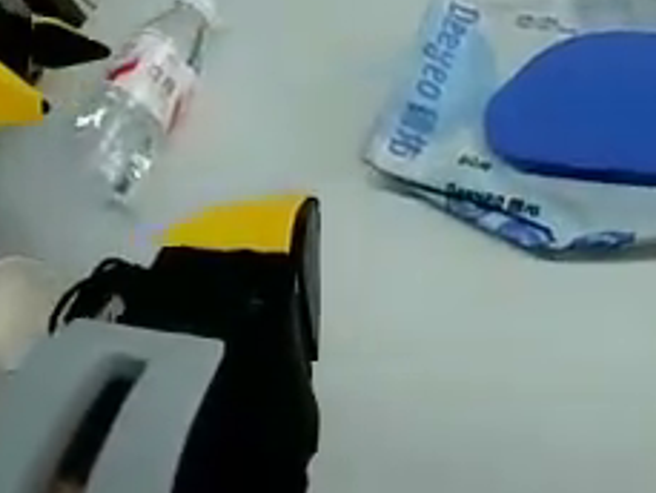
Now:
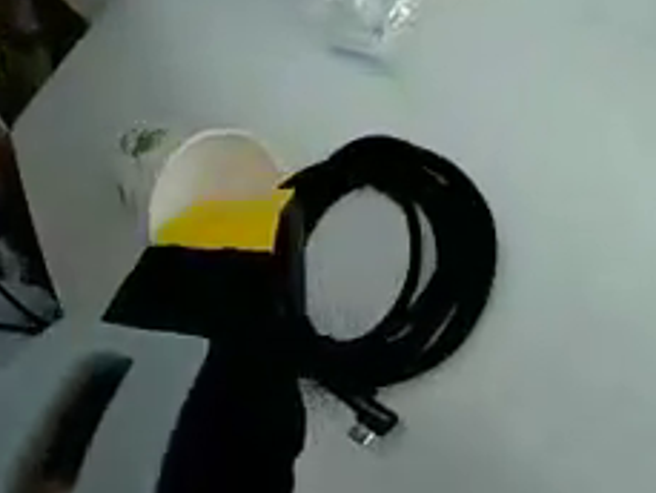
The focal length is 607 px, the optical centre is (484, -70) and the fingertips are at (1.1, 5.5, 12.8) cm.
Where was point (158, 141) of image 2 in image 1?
out of view
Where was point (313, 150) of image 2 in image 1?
[82, 271]
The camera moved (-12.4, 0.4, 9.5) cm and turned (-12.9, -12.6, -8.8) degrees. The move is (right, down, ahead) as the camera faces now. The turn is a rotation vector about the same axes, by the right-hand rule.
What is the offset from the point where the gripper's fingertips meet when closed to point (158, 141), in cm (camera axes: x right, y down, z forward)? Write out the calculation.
Match in image 1: out of view, so can't triangulate
Estimated depth: about 22.6 cm
Right of the camera: about -14.2 cm
Down from the camera: about 9.2 cm
From the fingertips = (right, down, depth) - fingertips = (-14.2, 9.2, 22.6) - (1.1, 5.5, 12.8) = (-15.3, 3.7, 9.8) cm
Is that point where the fingertips would close? no
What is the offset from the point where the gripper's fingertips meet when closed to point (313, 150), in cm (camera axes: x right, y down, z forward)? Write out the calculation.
Match in image 1: (82, 271)
Lens distortion: too large to triangulate
Estimated depth: about 27.1 cm
Right of the camera: about -8.2 cm
Down from the camera: about 10.6 cm
From the fingertips = (right, down, depth) - fingertips = (-8.2, 10.6, 27.1) - (1.1, 5.5, 12.8) = (-9.3, 5.1, 14.3) cm
Is that point where the fingertips would close? no
